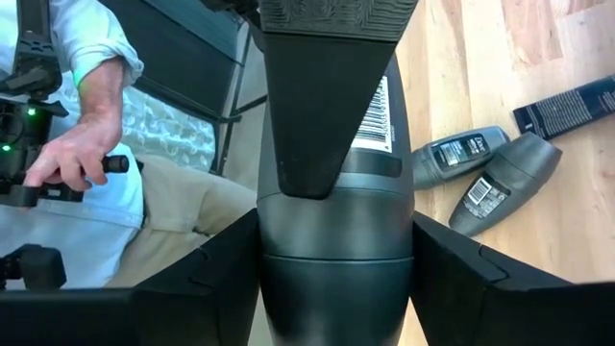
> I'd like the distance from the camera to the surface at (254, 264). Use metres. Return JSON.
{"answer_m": 0.086}
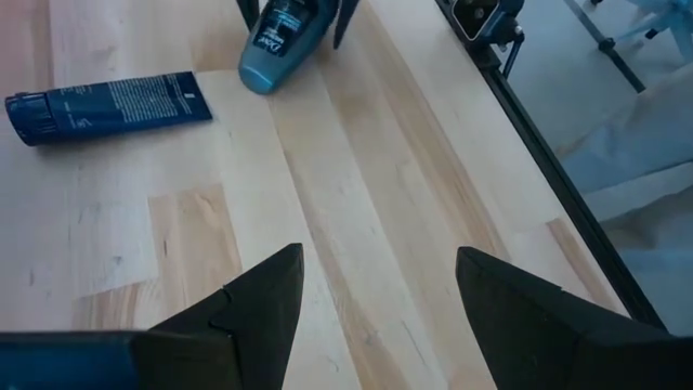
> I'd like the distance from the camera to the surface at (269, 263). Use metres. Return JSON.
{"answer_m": 0.090}
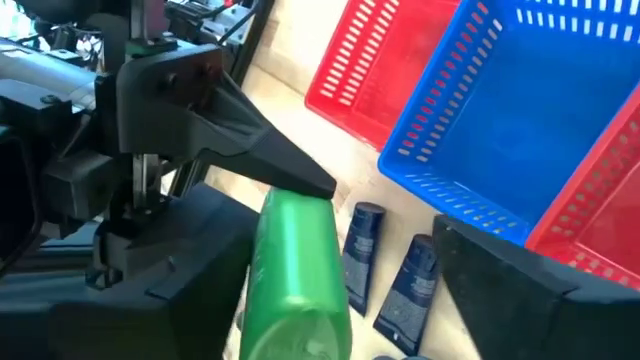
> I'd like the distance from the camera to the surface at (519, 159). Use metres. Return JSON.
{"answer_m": 0.230}
